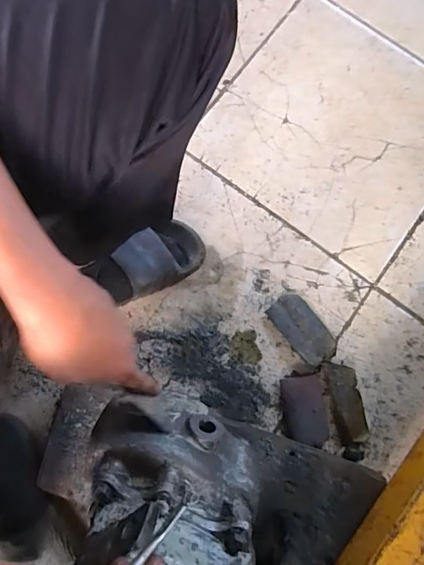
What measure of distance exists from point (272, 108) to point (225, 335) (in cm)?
39.3

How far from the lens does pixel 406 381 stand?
673 millimetres

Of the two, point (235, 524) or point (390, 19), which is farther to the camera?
point (390, 19)

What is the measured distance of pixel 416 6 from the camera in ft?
2.501

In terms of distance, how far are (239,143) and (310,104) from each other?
0.461 feet

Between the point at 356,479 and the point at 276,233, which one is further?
the point at 276,233

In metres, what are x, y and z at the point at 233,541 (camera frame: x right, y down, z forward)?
(0.019, 0.229, 0.388)

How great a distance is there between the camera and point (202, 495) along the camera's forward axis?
409 mm

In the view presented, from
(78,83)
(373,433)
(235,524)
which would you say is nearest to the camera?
(78,83)

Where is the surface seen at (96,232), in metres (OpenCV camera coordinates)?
(-0.123, -0.053, 0.468)

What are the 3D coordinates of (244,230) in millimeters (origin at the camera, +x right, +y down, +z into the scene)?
(53, -85, 714)

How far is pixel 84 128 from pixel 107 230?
147 millimetres

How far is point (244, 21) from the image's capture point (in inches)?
30.32

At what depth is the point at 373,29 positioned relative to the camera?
0.768 meters

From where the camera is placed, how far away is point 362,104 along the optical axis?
0.741 m

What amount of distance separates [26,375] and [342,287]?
0.507 meters

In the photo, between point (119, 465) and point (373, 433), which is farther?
point (373, 433)

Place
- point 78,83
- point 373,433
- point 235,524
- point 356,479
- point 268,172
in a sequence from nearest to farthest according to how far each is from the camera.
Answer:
point 78,83 < point 235,524 < point 356,479 < point 373,433 < point 268,172

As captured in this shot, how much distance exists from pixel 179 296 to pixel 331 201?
0.295 metres

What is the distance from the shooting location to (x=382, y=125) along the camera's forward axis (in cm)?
73.5

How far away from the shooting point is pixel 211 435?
434 millimetres

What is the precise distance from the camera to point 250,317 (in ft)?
2.263

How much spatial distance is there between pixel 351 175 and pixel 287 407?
0.390m
